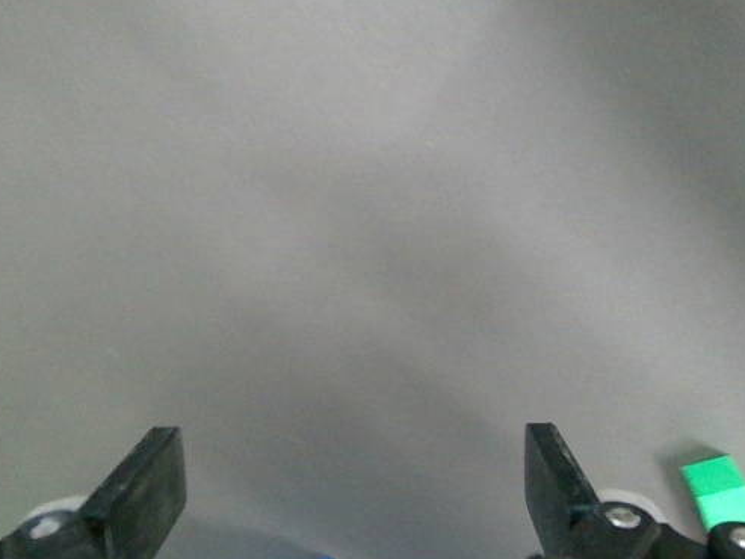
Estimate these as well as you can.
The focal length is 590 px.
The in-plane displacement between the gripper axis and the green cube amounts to 26 centimeters right and 16 centimeters down.
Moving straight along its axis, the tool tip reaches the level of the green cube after 27 centimeters.
